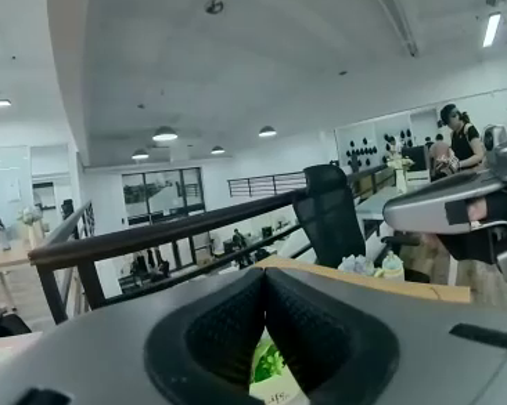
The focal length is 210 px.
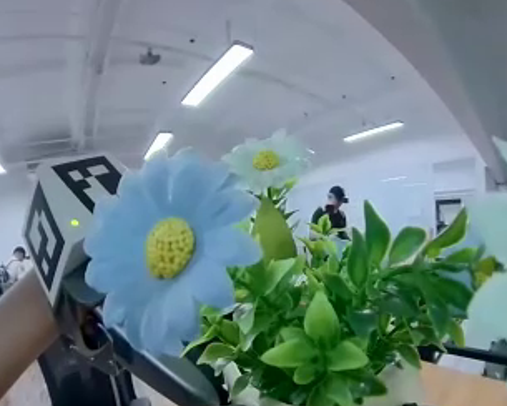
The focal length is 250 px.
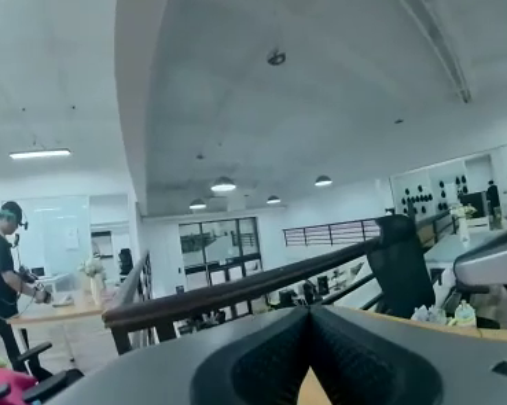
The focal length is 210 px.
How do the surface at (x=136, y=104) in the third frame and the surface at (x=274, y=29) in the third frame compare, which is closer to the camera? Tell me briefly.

The surface at (x=136, y=104) in the third frame is closer to the camera.

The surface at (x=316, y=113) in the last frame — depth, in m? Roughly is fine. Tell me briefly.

Maybe 4.2 metres.

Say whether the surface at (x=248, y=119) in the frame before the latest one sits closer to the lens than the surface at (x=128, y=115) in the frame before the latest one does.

No

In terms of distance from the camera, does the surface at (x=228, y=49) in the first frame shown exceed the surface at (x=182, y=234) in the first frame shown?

Yes

